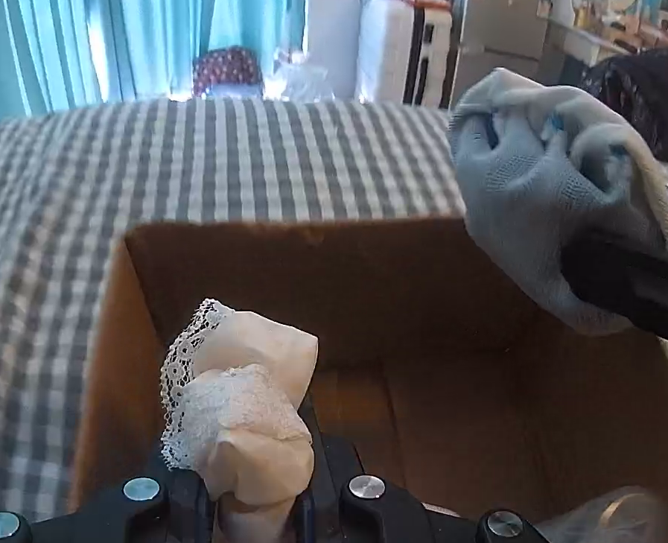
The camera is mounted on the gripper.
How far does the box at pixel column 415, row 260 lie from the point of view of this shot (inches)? The depth is 8in.
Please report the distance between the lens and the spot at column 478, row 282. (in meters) Roughly 0.21m from the viewpoint.
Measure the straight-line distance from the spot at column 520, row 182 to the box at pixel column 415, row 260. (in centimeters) Just about 9cm.
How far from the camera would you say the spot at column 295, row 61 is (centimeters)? The depth is 147cm.
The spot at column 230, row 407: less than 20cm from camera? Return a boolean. true
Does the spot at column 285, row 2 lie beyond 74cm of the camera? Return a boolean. true
